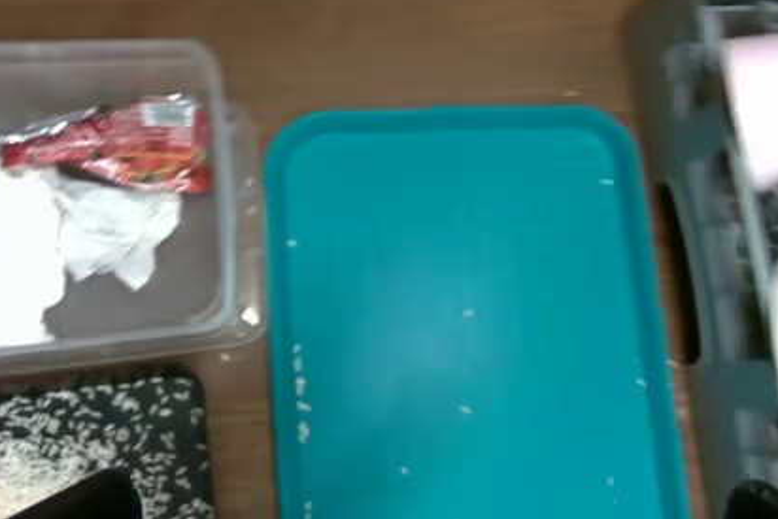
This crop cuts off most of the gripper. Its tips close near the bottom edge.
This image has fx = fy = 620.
Question: Determine the left-right offset of the red wrapper from the fingertips.
(A) right by 21.6 cm (B) left by 21.6 cm
Answer: (B)

Question: How far ahead of the fingertips, along the approach axis, is the red wrapper?
(A) 20.0 cm (B) 36.7 cm
Answer: (B)

